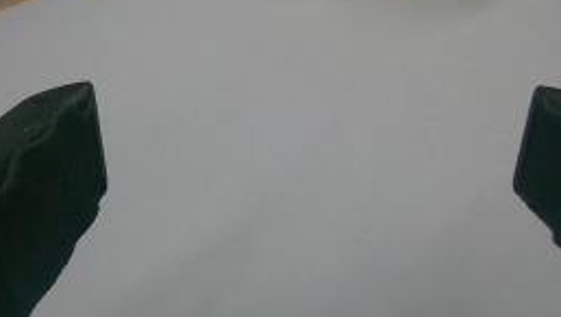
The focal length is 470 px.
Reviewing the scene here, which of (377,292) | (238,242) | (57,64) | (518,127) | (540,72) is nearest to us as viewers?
(377,292)

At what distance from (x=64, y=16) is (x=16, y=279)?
0.347 meters

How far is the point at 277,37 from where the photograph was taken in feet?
0.985

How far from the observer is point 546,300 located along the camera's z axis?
0.156m

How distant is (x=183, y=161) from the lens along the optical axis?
0.224 m

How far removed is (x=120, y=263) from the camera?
18.6cm

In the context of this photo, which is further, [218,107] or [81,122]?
[218,107]

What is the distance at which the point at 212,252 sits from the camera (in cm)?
18.5

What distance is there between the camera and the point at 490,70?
0.817 feet

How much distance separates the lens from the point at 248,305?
0.167 metres

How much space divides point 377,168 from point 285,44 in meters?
0.121

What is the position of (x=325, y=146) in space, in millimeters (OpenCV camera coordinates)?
(21, -6, 221)

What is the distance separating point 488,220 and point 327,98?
0.102 metres

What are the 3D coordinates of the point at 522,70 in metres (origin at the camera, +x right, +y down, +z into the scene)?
(0.128, -0.047, 0.246)

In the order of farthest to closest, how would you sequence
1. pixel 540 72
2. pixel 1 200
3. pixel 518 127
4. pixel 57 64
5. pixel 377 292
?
pixel 57 64, pixel 540 72, pixel 518 127, pixel 377 292, pixel 1 200

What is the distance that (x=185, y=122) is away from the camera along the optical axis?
247 millimetres

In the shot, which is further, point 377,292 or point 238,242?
point 238,242

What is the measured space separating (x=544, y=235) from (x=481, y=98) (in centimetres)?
8.3

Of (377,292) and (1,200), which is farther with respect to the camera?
(377,292)

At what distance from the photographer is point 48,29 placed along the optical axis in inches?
13.72

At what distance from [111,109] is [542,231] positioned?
0.712 feet

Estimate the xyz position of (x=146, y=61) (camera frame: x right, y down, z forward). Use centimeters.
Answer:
(-8.6, -6.2, 29.8)
